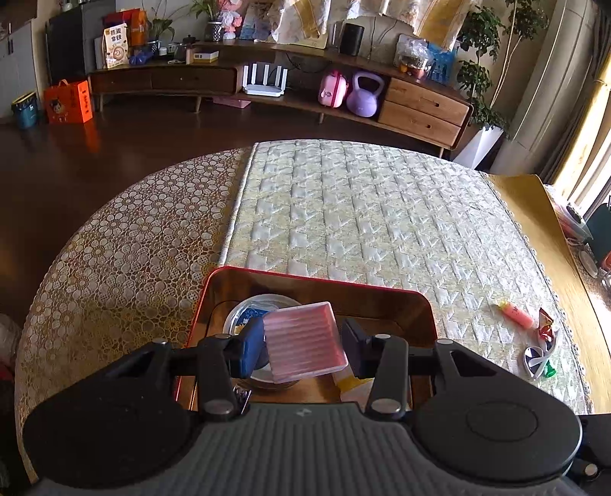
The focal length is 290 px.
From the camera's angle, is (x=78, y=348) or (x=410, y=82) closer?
(x=78, y=348)

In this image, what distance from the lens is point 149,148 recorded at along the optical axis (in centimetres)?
128.4

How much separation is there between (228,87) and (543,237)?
64.79 inches

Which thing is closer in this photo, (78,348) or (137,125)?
(78,348)

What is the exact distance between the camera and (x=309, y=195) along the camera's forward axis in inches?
15.35

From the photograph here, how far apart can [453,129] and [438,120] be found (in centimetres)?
11.5

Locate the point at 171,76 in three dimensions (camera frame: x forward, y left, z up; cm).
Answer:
(135.2, 79.2, 108.1)

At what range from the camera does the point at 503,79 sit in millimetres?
1167

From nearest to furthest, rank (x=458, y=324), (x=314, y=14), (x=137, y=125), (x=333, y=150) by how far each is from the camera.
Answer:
(x=458, y=324) → (x=333, y=150) → (x=314, y=14) → (x=137, y=125)

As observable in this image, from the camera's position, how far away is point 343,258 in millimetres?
325

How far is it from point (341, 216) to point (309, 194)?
0.057 meters

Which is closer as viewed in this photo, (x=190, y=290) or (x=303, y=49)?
(x=190, y=290)

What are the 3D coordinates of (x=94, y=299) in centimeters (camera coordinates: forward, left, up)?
(23.9, 21.7, -4.7)

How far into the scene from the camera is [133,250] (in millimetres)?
289

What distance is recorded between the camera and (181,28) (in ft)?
4.438

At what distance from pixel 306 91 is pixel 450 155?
99.9 centimetres

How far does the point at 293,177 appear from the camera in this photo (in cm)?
41.2

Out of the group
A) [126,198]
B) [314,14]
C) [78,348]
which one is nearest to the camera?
[78,348]

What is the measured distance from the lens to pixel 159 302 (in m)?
0.255

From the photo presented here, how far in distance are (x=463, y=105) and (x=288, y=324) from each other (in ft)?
5.636

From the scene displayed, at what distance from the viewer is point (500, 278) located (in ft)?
1.151

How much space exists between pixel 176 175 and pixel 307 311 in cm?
33.2

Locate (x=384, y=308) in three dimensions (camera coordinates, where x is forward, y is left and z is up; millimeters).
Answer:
(248, -74, -48)
